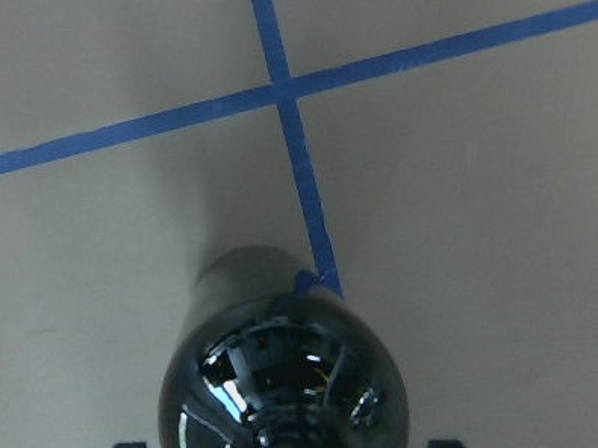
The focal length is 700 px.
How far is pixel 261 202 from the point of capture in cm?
34.7

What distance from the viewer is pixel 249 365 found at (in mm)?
189

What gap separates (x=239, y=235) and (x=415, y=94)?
0.111m

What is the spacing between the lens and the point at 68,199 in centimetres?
33.8

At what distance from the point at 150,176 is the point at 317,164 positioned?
0.271 feet

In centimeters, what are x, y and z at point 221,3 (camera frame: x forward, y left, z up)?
(33.7, 3.7, 10.7)

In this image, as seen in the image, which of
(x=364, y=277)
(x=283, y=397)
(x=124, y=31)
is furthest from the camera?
(x=364, y=277)

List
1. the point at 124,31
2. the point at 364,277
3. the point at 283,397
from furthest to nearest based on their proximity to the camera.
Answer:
the point at 364,277 > the point at 124,31 > the point at 283,397

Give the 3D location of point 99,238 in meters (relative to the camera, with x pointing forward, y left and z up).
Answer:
(0.341, 0.099, -0.007)

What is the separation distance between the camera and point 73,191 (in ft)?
1.108

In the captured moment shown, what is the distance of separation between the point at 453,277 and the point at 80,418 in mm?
201

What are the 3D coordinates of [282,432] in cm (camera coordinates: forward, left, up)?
(17.1, 0.4, -5.1)

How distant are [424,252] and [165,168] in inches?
5.34

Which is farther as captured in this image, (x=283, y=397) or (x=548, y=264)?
(x=548, y=264)

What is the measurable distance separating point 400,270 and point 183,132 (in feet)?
0.420

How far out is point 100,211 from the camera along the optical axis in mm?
340

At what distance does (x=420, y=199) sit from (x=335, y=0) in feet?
0.347

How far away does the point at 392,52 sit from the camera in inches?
13.69

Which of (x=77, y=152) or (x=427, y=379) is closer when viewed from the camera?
(x=77, y=152)

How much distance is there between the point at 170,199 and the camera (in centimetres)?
34.3

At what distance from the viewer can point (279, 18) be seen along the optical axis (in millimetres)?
341

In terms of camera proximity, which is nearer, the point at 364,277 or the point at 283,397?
the point at 283,397

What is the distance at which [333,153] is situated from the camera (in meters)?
0.349
